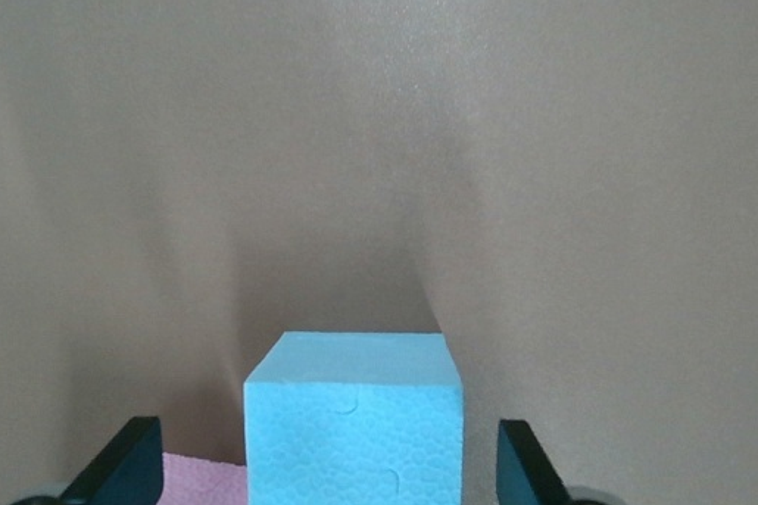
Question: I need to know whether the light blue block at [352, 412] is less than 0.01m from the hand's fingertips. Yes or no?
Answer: no

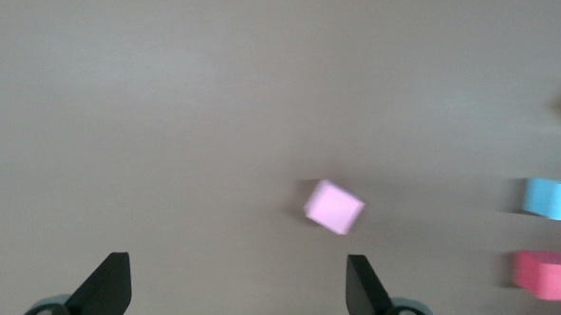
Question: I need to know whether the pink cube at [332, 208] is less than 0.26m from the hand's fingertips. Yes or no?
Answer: no

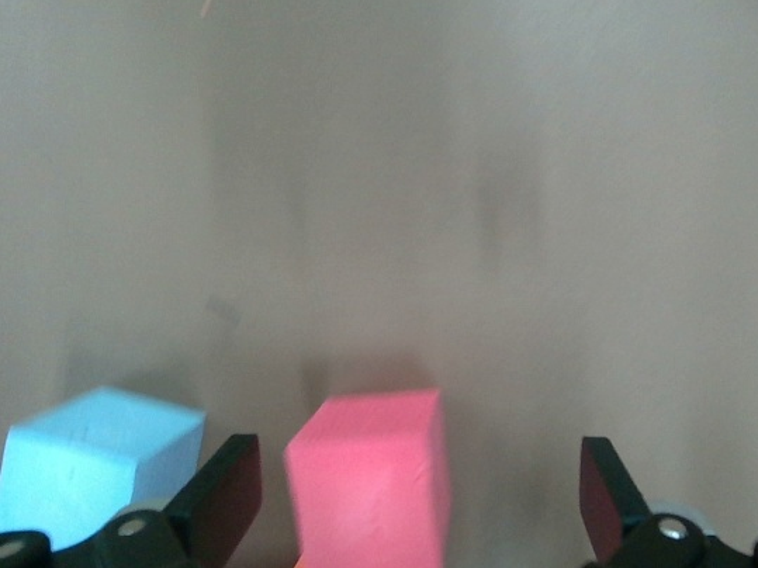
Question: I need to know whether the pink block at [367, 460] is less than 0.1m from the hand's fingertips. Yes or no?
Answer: yes

